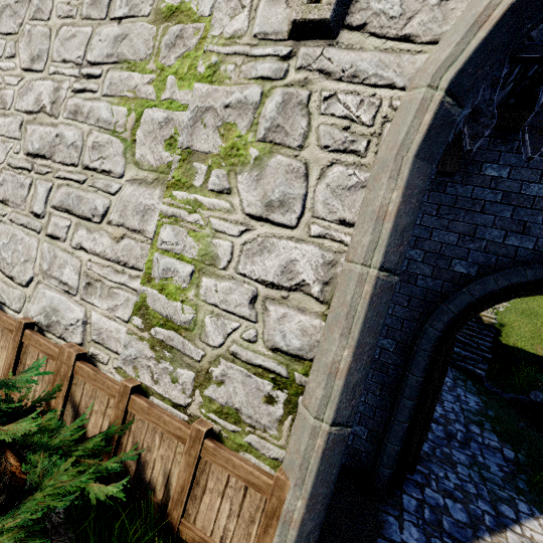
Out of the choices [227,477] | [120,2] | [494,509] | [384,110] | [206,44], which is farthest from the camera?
[494,509]

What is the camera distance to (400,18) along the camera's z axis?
9.25 ft

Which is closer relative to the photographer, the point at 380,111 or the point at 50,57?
the point at 380,111

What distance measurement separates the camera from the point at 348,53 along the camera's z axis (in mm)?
2985

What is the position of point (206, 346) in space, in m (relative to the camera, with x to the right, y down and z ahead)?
(-0.70, 0.79, 3.46)

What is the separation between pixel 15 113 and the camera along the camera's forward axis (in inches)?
195

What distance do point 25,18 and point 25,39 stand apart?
0.37m

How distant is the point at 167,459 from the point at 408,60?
4.50 metres

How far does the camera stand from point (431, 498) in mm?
5188

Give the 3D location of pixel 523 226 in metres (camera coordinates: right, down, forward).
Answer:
(3.53, -0.64, 4.55)

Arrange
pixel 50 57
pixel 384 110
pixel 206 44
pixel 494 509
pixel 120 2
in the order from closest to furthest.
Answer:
pixel 384 110
pixel 206 44
pixel 120 2
pixel 50 57
pixel 494 509

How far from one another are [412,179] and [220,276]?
2.04 meters

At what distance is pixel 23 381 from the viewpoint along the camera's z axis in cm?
320

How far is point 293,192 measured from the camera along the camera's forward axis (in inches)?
124

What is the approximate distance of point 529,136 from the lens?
2951 millimetres

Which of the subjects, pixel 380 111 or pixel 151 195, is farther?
pixel 151 195

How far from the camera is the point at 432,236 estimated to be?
16.3 feet

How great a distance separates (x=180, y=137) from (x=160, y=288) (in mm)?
1776

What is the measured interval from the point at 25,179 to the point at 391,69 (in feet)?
17.1

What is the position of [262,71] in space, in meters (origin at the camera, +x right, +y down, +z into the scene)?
(-0.09, -2.11, 3.31)

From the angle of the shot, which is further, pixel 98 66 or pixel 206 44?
pixel 98 66

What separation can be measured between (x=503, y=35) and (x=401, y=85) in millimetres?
741

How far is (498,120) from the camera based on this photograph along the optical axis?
4.46 m
